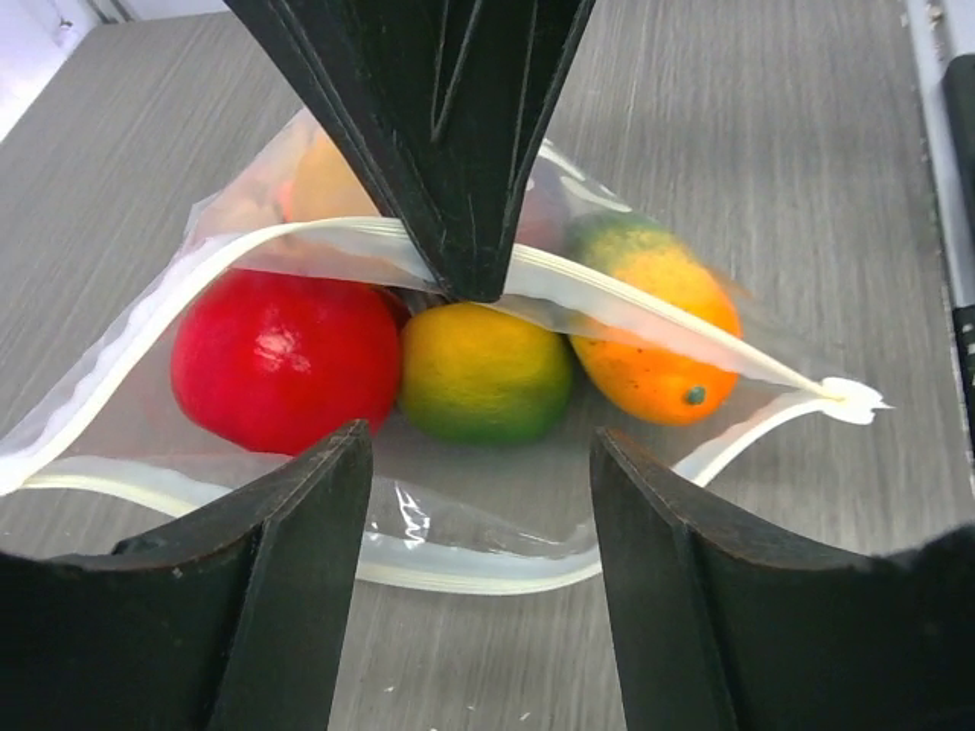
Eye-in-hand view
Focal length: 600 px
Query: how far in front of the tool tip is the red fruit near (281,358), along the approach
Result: 4.4 cm.
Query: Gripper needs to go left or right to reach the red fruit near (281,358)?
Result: Left.
